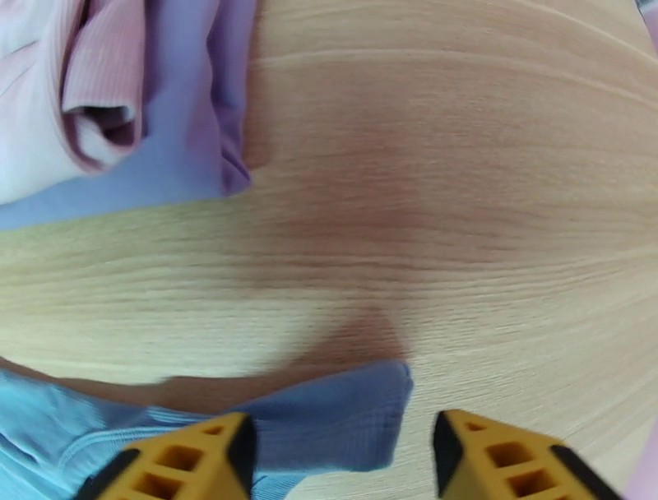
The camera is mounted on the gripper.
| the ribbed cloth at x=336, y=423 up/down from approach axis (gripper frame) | 0.02m down |
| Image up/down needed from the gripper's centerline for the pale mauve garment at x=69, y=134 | Up |
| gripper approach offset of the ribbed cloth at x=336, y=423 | 0.02m |
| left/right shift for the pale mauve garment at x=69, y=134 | 0.07m to the left |
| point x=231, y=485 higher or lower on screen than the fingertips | Lower |
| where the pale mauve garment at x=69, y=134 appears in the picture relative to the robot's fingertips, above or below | Above |
